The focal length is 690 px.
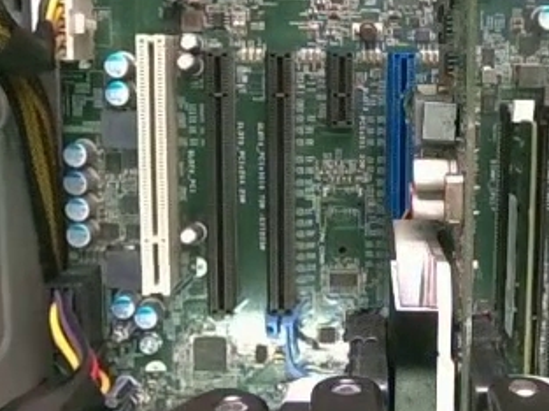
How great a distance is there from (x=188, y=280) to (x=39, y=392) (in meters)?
0.062

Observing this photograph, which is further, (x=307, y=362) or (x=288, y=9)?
(x=307, y=362)

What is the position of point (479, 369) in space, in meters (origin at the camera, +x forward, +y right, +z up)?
(0.122, 0.037, -0.029)

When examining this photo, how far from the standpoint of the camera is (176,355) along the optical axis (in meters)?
0.257

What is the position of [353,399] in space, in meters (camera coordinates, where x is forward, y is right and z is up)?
(0.108, 0.012, -0.029)

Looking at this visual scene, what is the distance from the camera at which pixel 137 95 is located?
228 millimetres

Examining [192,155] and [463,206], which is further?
[192,155]

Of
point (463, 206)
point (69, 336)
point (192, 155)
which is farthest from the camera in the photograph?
point (192, 155)

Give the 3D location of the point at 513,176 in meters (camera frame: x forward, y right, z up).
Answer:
(0.223, 0.079, 0.009)

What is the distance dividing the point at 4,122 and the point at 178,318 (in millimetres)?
90

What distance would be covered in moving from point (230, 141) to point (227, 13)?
0.142 ft

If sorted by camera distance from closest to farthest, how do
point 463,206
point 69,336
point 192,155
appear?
point 463,206 → point 69,336 → point 192,155

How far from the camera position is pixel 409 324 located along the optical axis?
12.9 centimetres

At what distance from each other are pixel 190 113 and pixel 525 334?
14.1cm

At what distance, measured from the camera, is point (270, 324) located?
246 mm

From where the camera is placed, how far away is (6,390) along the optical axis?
230 millimetres

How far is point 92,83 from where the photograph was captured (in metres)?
0.241

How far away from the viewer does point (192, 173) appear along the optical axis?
0.798 feet

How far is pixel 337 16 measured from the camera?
228mm

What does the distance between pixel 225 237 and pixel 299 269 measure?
0.028m

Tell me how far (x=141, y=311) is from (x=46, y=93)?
78mm

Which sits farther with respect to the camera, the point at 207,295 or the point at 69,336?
the point at 207,295

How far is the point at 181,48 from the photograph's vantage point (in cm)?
23.3
